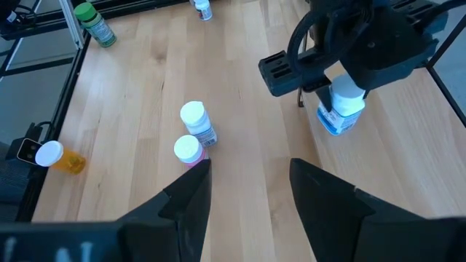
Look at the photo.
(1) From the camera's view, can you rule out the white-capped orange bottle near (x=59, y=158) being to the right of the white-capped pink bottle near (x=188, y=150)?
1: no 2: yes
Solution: 2
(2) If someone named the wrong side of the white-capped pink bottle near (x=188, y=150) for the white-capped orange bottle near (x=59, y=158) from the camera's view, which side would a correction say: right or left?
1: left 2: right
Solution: 1
